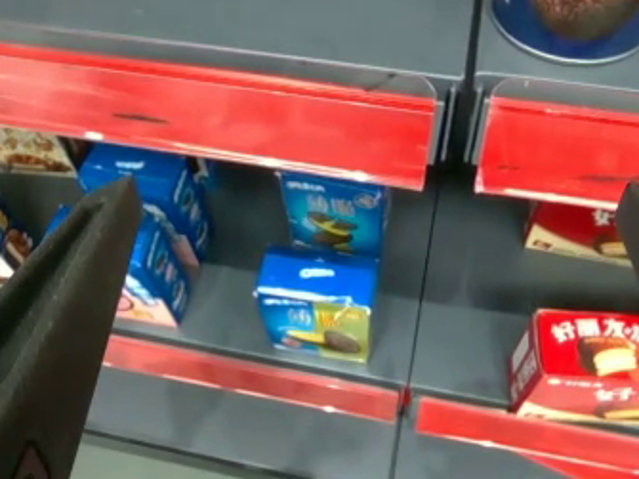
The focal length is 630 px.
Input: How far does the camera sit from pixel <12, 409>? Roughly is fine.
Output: 75mm
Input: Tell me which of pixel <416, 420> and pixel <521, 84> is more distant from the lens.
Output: pixel <416, 420>
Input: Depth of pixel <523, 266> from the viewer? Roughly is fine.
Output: 676mm
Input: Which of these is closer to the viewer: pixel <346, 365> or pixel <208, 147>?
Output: pixel <208, 147>
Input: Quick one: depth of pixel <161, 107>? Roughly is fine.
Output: 291mm
